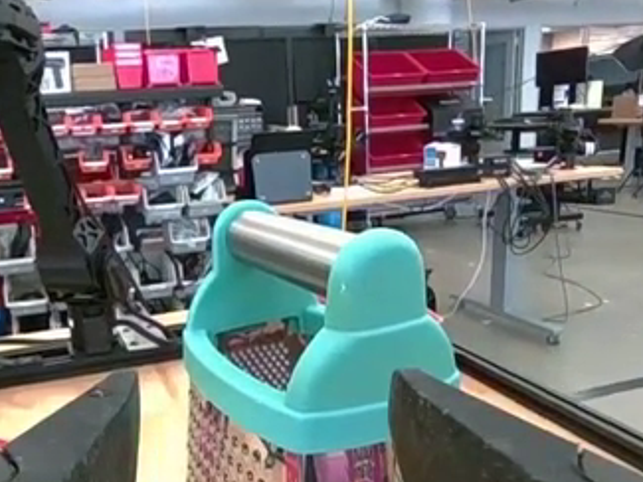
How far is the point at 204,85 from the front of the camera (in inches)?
91.25

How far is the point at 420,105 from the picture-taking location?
16.961ft

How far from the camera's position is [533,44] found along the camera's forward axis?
221.86 inches

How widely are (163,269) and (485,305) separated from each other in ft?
6.05

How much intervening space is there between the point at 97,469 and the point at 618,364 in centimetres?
304.3

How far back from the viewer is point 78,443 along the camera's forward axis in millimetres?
71

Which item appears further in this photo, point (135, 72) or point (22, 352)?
point (135, 72)

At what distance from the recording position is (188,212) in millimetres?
2271

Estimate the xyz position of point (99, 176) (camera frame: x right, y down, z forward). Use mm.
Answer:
(-784, -231, 2189)

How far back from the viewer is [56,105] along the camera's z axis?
210.2 centimetres

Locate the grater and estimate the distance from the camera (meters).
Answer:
(307, 382), 0.206 meters

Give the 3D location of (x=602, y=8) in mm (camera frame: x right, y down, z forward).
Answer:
(2196, -1852, 5773)

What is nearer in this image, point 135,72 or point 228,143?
point 135,72

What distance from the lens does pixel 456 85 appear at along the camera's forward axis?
518.6 centimetres

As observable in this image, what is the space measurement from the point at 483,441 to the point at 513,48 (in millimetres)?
5908

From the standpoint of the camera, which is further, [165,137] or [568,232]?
[568,232]

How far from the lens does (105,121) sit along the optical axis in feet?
7.17

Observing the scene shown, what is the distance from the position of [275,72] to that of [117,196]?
120.78 inches
